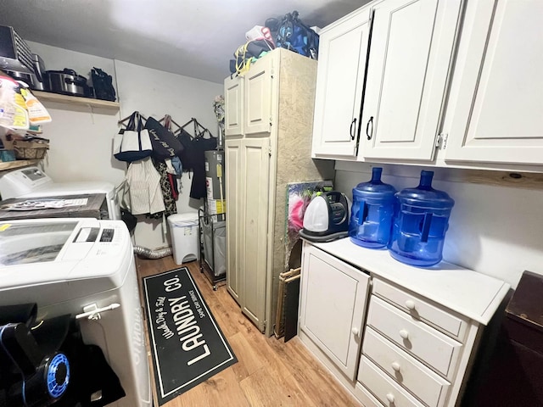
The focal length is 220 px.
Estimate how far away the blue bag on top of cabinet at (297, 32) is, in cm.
140.0
